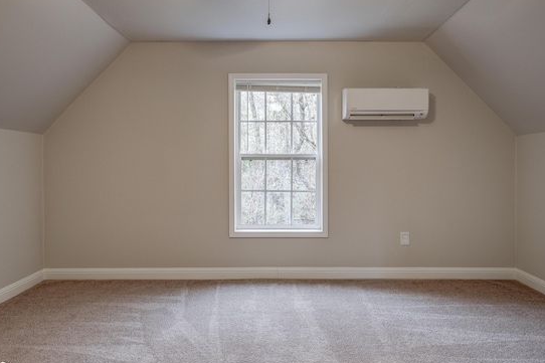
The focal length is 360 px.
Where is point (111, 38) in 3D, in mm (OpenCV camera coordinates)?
(-1437, -1274, 3206)

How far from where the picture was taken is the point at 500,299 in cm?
305

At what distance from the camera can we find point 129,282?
11.6 ft

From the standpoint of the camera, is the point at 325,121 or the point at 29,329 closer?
the point at 29,329

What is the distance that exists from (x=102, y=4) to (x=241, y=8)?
3.42 feet

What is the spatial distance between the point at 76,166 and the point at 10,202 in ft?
2.06

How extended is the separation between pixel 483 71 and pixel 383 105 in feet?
2.88

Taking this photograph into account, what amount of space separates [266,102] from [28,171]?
7.62 ft

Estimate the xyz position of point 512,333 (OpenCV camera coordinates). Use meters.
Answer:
(1.63, 1.03, 2.46)

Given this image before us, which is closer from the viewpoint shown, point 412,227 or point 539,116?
point 539,116

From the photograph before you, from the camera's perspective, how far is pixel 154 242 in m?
3.59

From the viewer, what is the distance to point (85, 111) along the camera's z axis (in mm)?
3533

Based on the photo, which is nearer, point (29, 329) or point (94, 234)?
point (29, 329)

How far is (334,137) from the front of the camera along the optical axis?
139 inches

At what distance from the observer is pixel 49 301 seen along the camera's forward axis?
306cm

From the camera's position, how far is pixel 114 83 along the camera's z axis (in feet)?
11.6

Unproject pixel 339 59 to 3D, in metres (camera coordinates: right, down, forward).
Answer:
(0.66, -1.20, 3.51)

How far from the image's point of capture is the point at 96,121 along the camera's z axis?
3.54 m

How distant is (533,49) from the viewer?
2513 millimetres

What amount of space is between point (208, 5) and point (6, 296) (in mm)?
2913

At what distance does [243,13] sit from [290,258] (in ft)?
7.44
